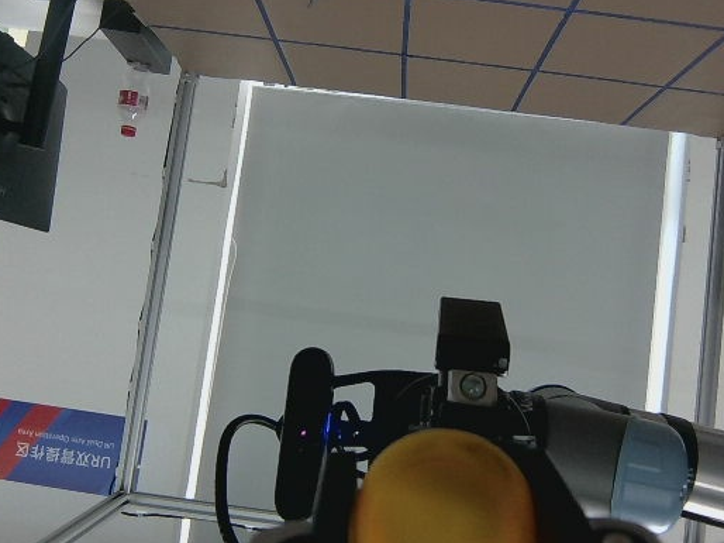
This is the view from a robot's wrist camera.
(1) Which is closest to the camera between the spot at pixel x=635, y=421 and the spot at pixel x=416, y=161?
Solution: the spot at pixel x=635, y=421
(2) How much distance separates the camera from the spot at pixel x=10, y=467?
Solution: 7.9 ft
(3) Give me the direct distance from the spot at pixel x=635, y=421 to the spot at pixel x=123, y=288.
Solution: 7.4 ft
